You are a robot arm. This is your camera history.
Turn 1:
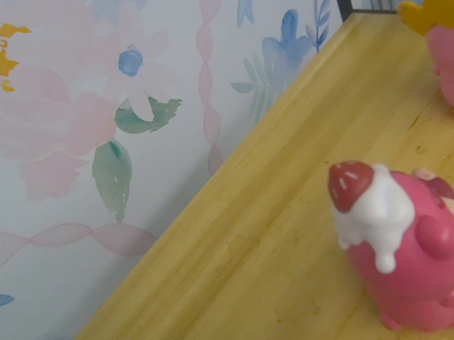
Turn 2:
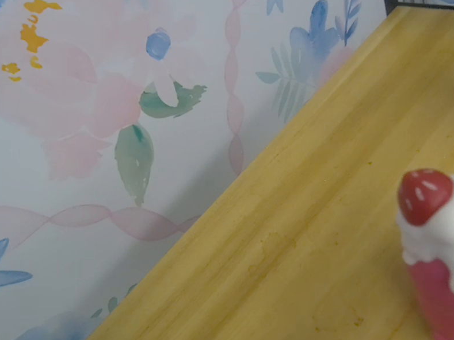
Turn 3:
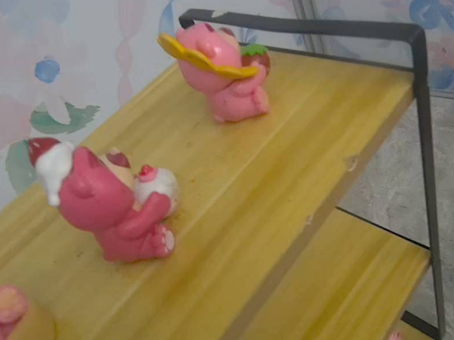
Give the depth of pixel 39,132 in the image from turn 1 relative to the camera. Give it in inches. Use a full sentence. The distance from the camera to pixel 39,132 in the image from turn 1 is 15.8in.
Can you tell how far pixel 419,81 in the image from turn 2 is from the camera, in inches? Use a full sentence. Measured from the camera, pixel 419,81 in the image from turn 2 is 7.7in away.
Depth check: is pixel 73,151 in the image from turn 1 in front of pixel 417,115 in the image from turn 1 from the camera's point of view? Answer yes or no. no
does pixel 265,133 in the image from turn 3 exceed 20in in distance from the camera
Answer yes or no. no
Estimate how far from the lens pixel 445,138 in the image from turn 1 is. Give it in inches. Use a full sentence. The estimated depth of pixel 445,138 in the image from turn 1 from the camera is 6.5in.
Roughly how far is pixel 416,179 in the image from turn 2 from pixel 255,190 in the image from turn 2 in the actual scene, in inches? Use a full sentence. Pixel 255,190 in the image from turn 2 lies at a distance from pixel 416,179 in the image from turn 2 of about 4.7in.
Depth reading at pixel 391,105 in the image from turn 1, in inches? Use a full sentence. From the look of it, pixel 391,105 in the image from turn 1 is 7.6in from the camera.
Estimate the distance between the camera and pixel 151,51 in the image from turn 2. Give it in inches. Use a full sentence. Along the camera's viewing axis, pixel 151,51 in the image from turn 2 is 17.0in out.
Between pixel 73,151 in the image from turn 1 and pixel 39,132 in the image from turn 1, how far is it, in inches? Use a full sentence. Pixel 39,132 in the image from turn 1 and pixel 73,151 in the image from turn 1 are 1.5in apart.
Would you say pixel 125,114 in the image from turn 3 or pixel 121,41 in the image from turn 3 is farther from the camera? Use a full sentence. Of pixel 125,114 in the image from turn 3 and pixel 121,41 in the image from turn 3, the one sitting further away is pixel 121,41 in the image from turn 3.
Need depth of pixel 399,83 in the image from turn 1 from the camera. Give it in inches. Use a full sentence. The range from the camera to pixel 399,83 in the image from turn 1 is 7.8in.
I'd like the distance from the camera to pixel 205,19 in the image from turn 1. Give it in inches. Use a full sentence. The distance between the lens and pixel 205,19 in the image from turn 1 is 19.5in.
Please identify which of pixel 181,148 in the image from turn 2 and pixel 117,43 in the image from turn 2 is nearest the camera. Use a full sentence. Weighing pixel 181,148 in the image from turn 2 against pixel 117,43 in the image from turn 2 for camera distance, the nearer is pixel 117,43 in the image from turn 2.
